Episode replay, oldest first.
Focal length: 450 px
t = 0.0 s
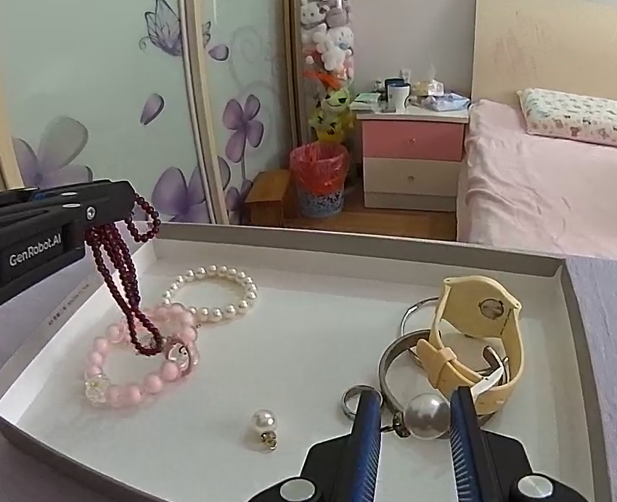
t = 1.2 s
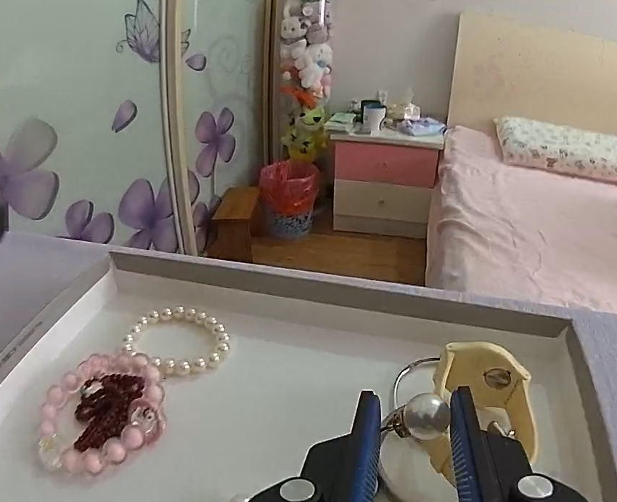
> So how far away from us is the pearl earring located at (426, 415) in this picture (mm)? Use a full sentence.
Measured from the camera, the pearl earring located at (426, 415) is 113 mm away.
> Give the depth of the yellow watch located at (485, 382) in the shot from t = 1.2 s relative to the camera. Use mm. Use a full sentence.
The estimated depth of the yellow watch located at (485, 382) in the shot from t = 1.2 s from the camera is 205 mm.
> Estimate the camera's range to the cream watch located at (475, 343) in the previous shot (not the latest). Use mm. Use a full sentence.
The camera sees the cream watch located at (475, 343) in the previous shot (not the latest) at a depth of 244 mm.
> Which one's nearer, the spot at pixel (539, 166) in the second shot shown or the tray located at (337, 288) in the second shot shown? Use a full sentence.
Of the spot at pixel (539, 166) in the second shot shown and the tray located at (337, 288) in the second shot shown, nearest the camera position is the tray located at (337, 288) in the second shot shown.
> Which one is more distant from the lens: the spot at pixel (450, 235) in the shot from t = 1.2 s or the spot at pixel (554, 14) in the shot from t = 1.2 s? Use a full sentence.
Ranking the spot at pixel (450, 235) in the shot from t = 1.2 s and the spot at pixel (554, 14) in the shot from t = 1.2 s by depth, the farther comes out as the spot at pixel (554, 14) in the shot from t = 1.2 s.
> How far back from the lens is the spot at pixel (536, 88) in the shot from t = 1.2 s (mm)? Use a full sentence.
From where the picture was taken, the spot at pixel (536, 88) in the shot from t = 1.2 s is about 1742 mm away.
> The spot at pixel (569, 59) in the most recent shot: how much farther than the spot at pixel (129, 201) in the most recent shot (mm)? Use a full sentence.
The depth gap between the spot at pixel (129, 201) in the most recent shot and the farther spot at pixel (569, 59) in the most recent shot is 343 mm.
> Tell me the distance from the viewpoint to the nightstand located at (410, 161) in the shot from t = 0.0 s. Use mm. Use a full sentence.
The nightstand located at (410, 161) in the shot from t = 0.0 s is at a depth of 1874 mm.
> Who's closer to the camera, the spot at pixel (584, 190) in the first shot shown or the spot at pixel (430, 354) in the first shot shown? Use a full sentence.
Between the spot at pixel (584, 190) in the first shot shown and the spot at pixel (430, 354) in the first shot shown, the lens is nearest to the spot at pixel (430, 354) in the first shot shown.
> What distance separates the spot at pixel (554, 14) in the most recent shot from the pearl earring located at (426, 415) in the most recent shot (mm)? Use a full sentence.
The spot at pixel (554, 14) in the most recent shot and the pearl earring located at (426, 415) in the most recent shot are 2168 mm apart.
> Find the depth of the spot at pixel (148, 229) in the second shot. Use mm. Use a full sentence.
The depth of the spot at pixel (148, 229) in the second shot is 1425 mm.
